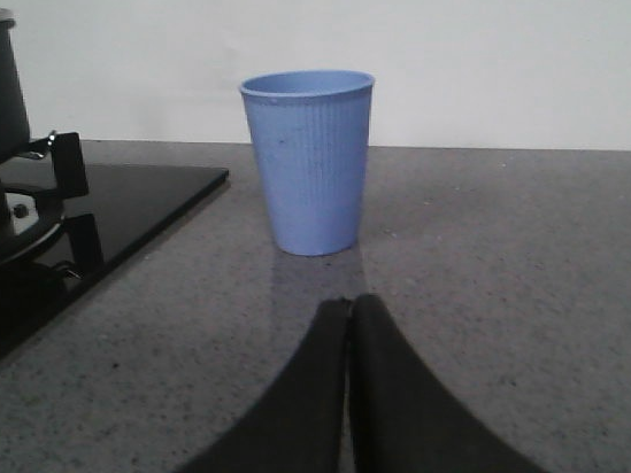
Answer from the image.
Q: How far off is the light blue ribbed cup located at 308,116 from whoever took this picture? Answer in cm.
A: 30.5
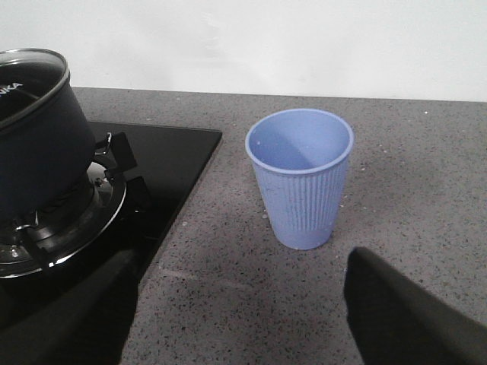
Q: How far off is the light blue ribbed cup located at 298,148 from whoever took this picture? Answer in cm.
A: 33.3
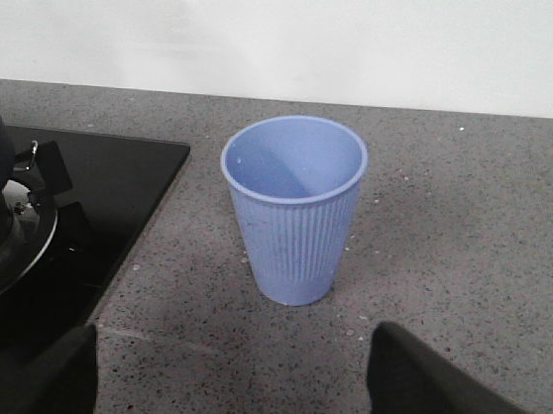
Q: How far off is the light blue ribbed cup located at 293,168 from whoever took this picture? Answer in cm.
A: 32.3
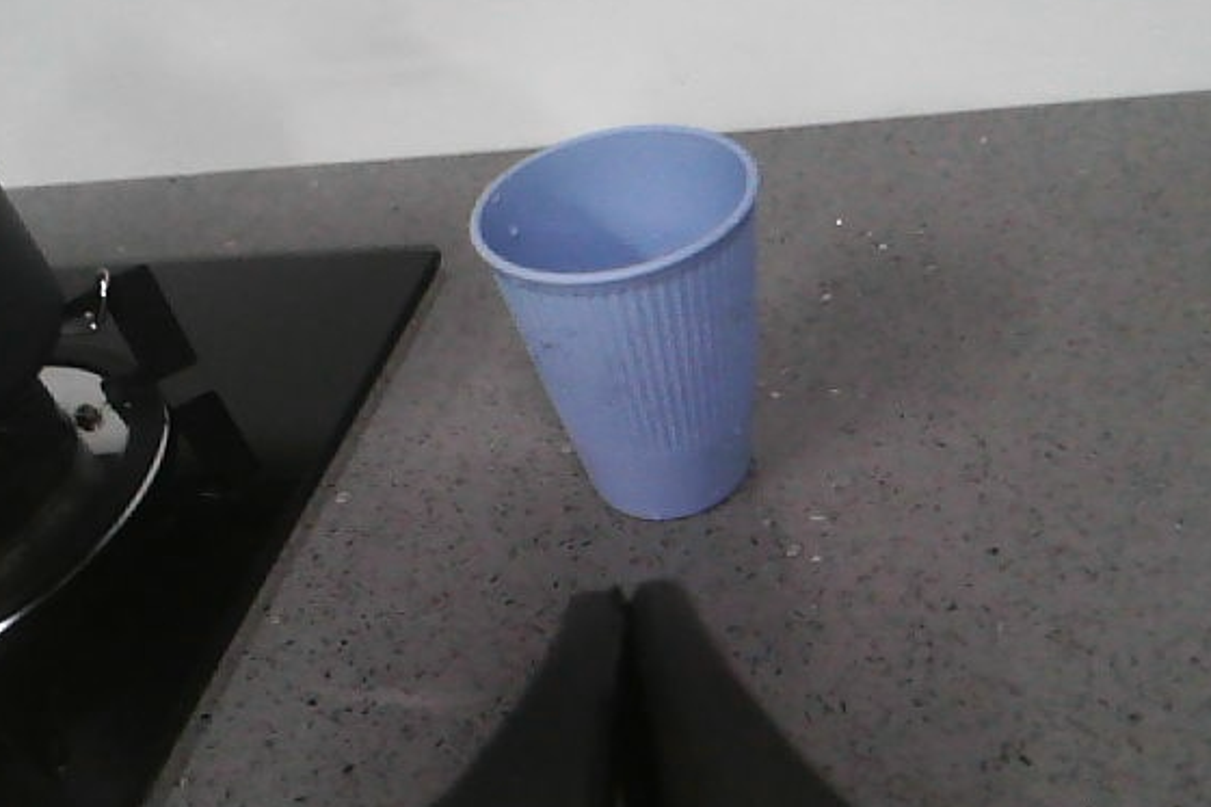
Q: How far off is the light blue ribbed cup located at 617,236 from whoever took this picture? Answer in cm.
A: 34.2
